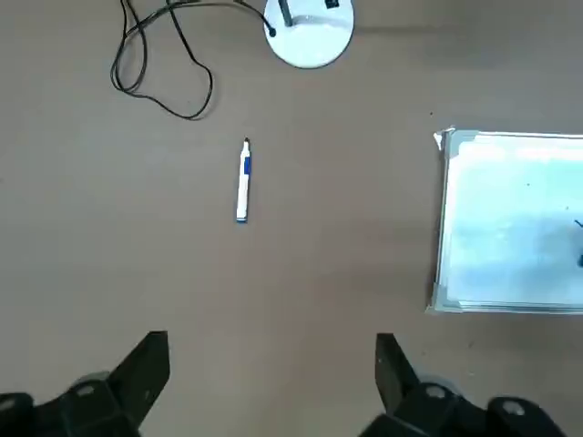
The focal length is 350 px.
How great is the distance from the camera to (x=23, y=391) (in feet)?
2.018

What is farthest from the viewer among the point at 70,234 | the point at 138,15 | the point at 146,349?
the point at 70,234

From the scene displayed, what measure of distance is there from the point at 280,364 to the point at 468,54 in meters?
0.593

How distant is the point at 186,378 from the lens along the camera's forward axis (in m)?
0.612

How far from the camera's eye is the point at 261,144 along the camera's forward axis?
22.42 inches

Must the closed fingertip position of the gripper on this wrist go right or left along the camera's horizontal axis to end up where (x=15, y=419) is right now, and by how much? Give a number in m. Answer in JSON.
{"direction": "left", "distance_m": 0.062}

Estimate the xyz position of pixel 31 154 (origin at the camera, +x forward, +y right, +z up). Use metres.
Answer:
(0.575, -0.429, 0.114)

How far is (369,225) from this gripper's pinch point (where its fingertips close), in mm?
449

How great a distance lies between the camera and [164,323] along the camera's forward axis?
60.2cm

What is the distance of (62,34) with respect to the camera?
1.818 feet

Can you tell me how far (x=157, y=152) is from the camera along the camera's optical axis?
1.879 ft

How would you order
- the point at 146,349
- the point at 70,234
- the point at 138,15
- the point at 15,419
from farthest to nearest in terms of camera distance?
the point at 70,234 → the point at 138,15 → the point at 146,349 → the point at 15,419

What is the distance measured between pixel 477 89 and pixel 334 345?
47.8 cm

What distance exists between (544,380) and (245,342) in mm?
520

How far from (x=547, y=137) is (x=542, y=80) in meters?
0.090

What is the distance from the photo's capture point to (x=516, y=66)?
1.807ft

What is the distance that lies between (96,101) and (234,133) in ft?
0.753

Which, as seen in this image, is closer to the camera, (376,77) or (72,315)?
(376,77)

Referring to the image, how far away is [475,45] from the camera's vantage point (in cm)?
54.8

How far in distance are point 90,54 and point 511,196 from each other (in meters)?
0.713

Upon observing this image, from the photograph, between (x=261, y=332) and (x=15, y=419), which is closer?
(x=15, y=419)

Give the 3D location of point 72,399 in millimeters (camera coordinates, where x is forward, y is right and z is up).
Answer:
(93, -59, -47)

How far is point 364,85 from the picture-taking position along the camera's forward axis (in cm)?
55.7

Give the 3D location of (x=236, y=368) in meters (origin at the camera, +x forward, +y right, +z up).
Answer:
(0.609, -0.098, -0.251)

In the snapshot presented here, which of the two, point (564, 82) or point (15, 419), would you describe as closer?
point (15, 419)

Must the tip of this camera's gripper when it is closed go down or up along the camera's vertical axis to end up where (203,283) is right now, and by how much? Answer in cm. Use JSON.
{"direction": "down", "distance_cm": 5.0}

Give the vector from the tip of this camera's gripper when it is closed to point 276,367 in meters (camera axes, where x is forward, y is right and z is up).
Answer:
(0.452, -0.020, -0.198)
